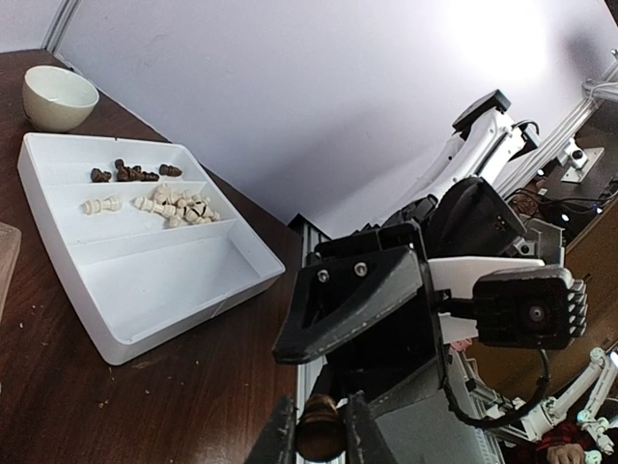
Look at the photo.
pixel x=442, y=296 camera depth:
7 inches
pixel x=73, y=52 z-depth:
19 inches
pixel x=181, y=192 depth estimate:
17 inches
pixel x=412, y=121 depth:
24 inches
